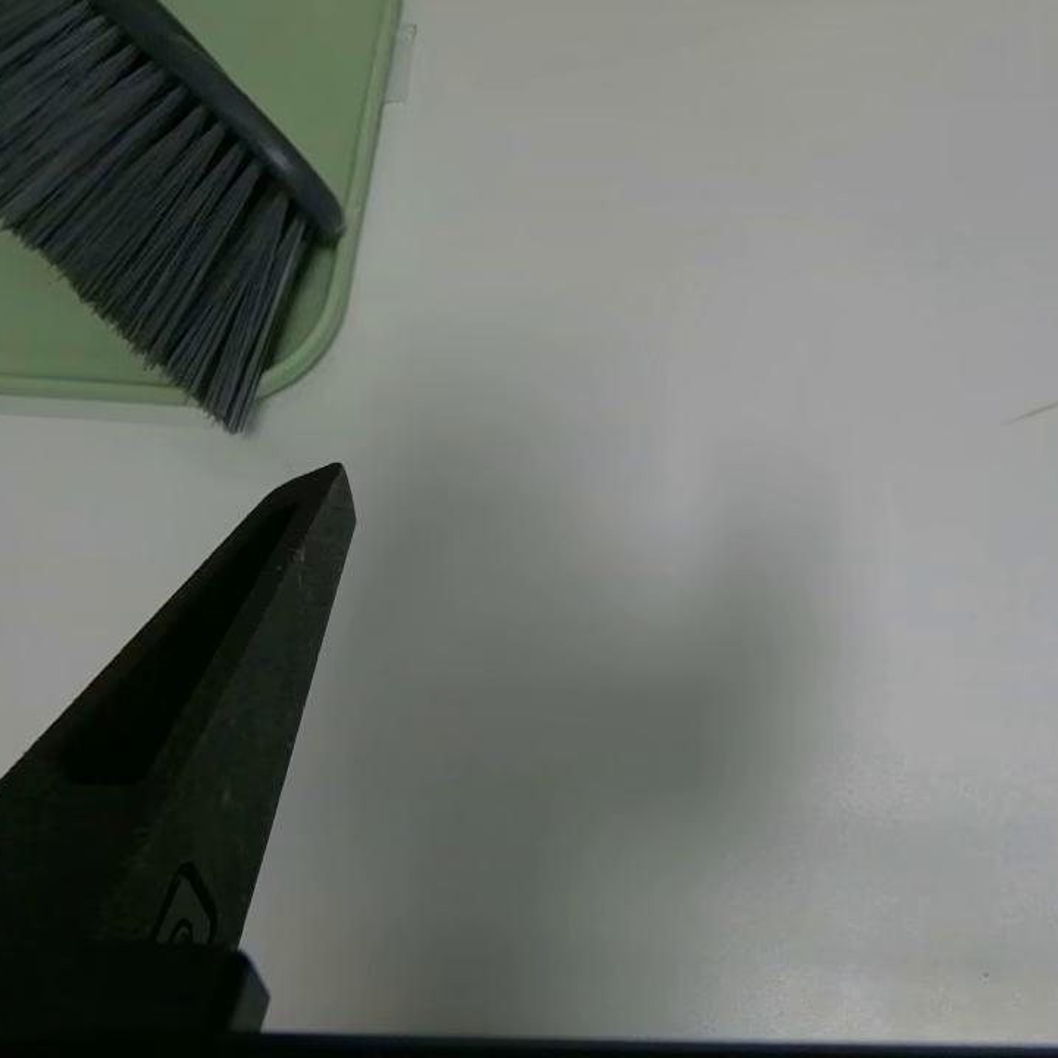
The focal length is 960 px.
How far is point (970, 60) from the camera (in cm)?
29.5
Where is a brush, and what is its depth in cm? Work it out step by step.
Position in the image: (72, 105)
Edges: (48, 259), (228, 79)
Apparent size = sqrt((228 - 48)**2 + (259 - 79)**2) = 255 px
True size ~ 6.4 cm
Distance = focal length * true size / apparent size = 960 * 6.4 / 255 = 24.1 cm
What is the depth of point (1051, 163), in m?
0.285
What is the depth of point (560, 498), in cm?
26.2
